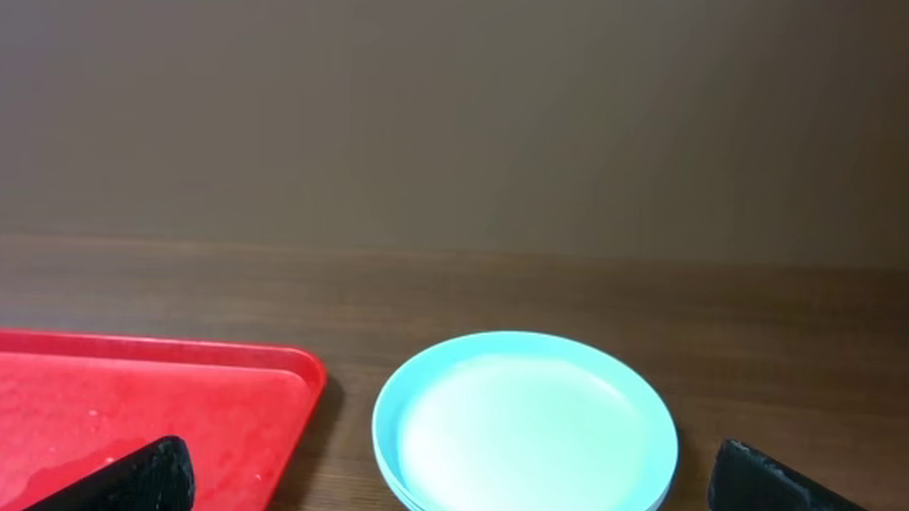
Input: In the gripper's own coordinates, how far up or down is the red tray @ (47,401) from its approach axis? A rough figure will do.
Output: Down 7 in
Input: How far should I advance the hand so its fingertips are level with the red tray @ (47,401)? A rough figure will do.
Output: 9 in
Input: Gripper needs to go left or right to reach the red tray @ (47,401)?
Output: Left
